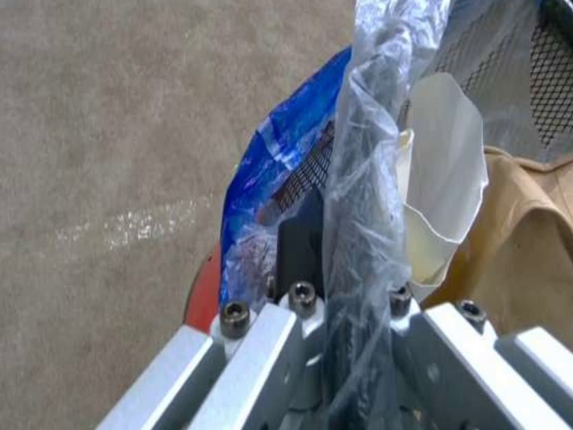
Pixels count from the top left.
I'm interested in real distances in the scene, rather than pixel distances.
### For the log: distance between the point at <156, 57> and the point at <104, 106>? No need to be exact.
6 in

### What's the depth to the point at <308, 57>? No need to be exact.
34 in

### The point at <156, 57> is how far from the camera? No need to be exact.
27 in

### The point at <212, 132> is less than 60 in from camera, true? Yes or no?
yes

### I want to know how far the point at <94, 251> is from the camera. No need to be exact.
20 in

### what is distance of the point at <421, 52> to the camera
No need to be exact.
5 in

